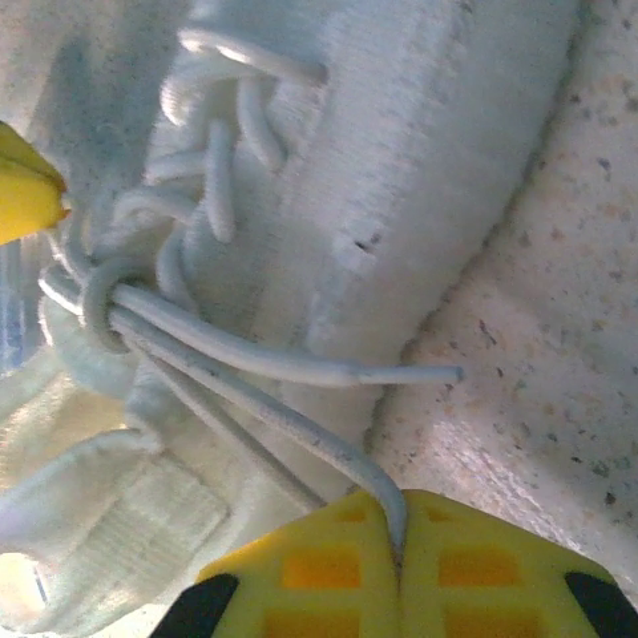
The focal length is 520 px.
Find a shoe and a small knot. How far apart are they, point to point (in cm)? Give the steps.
Shoe: at (342, 145), depth ≈ 10.3 cm
Small knot: at (120, 269), depth ≈ 10.4 cm
Offset across the image ≈ 5.1 cm
Depth offset = 10.4 - 10.3 = 0.1 cm
Distance = √(offset across the image² + depth offset²) = √(5.1² + 0.1²) = 5.1 cm
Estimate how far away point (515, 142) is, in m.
0.101
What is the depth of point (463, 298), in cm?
12.3
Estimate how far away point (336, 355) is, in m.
0.111
